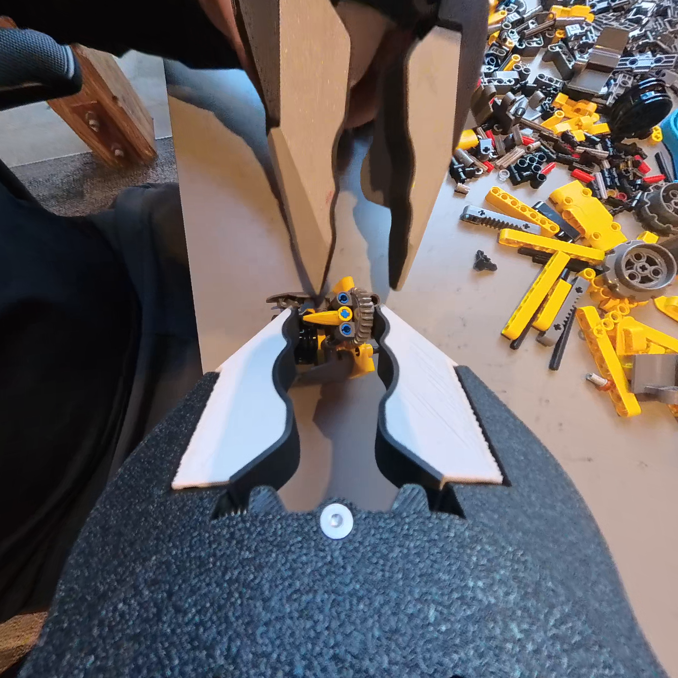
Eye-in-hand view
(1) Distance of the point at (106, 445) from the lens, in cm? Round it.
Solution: 22
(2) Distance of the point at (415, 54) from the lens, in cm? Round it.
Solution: 11
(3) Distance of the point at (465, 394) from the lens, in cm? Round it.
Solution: 9
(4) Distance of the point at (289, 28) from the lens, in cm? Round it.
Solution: 9
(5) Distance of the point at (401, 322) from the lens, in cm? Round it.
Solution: 12
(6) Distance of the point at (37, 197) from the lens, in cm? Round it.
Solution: 101
